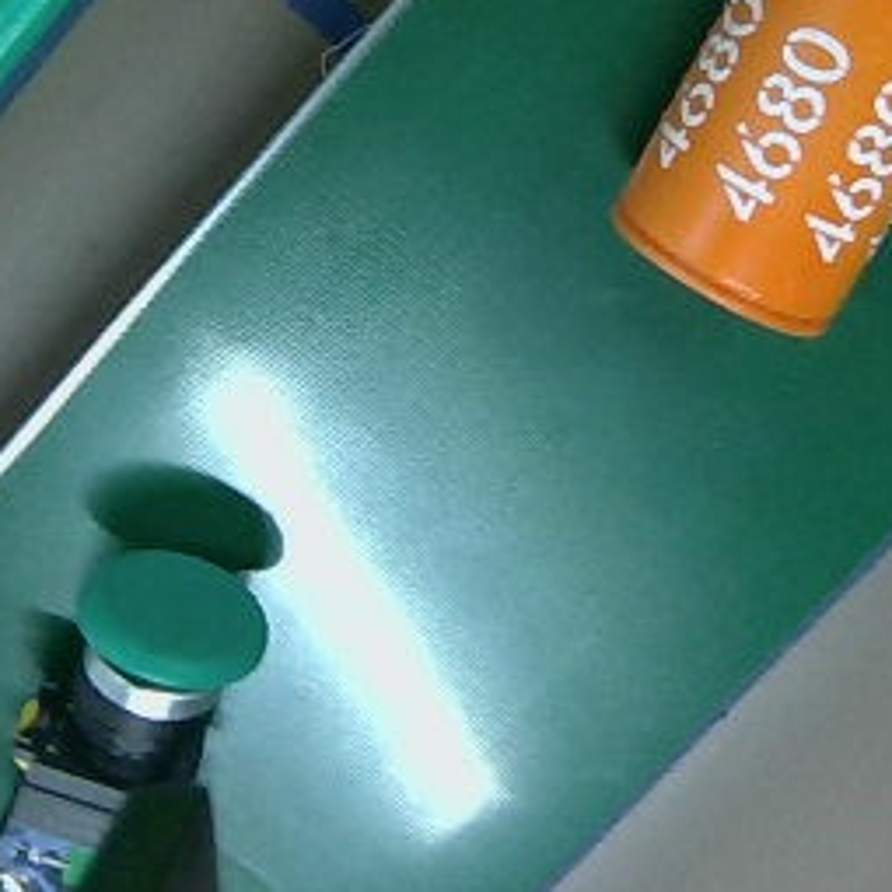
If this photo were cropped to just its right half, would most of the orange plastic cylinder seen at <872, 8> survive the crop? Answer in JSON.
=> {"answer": "yes"}
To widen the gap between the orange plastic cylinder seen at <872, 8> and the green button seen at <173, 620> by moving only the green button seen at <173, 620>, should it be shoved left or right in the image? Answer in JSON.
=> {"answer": "left"}
